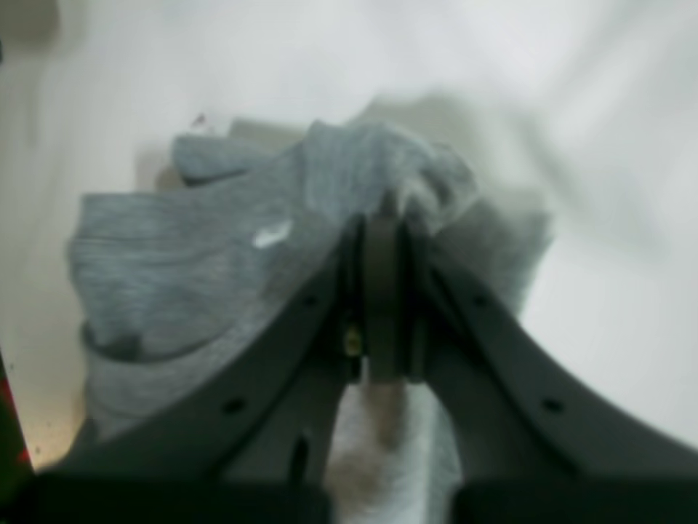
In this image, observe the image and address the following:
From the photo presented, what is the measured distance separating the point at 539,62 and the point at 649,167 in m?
0.054

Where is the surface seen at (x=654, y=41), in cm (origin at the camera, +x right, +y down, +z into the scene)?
(10.2, -7.4, 12.1)

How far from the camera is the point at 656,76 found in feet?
0.397

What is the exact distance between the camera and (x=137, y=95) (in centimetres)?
23.0

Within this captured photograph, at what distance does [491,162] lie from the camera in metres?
0.144

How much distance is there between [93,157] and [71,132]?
0.079 feet

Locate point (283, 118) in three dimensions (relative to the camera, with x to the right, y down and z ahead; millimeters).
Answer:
(-30, -67, 190)

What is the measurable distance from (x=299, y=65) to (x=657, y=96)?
145 mm

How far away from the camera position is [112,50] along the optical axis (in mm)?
239

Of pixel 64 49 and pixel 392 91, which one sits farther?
pixel 64 49

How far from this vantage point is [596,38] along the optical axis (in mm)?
129

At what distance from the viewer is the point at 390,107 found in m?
0.165

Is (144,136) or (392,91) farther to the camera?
(144,136)

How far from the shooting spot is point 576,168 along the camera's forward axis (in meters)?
0.130

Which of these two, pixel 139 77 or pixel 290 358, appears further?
pixel 139 77

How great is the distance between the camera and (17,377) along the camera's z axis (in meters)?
0.274

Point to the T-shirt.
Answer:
[221,248]

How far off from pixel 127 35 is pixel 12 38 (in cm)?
10.4
